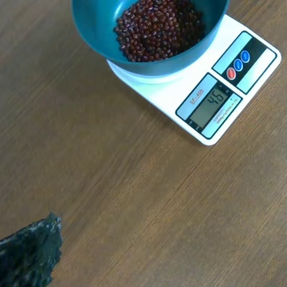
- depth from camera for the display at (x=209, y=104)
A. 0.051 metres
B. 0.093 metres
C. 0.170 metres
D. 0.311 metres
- D
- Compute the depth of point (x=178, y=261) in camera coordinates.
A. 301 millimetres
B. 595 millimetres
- A
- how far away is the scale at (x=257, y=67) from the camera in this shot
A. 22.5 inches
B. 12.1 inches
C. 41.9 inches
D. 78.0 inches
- B
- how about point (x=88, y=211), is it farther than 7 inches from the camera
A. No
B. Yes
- B
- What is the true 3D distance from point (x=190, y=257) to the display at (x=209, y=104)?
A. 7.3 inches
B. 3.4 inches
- A
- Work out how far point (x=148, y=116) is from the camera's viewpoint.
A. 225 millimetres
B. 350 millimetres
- B
